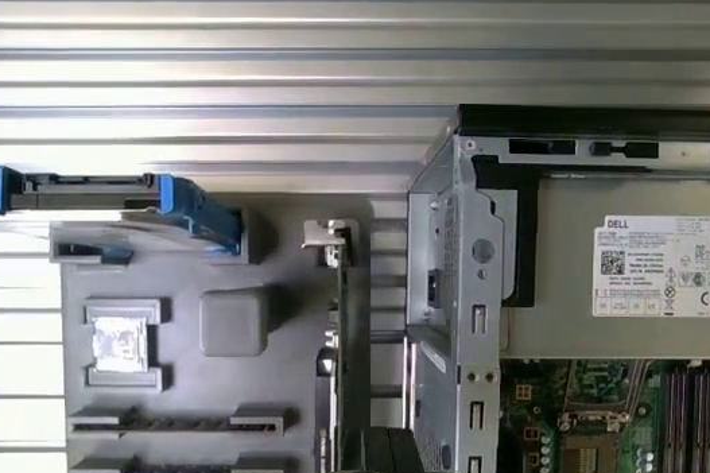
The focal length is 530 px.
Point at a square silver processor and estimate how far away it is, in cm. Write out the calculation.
Pixel: (120, 338)
Opposite edges: (92, 344), (147, 344)
Span in the image = 147 − 92 = 55 px
True span ≈ 3.7 cm
Depth = focal length × true span ÷ span in the image = 530 × 3.7 ÷ 55 = 35.7 cm
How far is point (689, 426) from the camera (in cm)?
36.8
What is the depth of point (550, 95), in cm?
37.0
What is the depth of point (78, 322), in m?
0.36
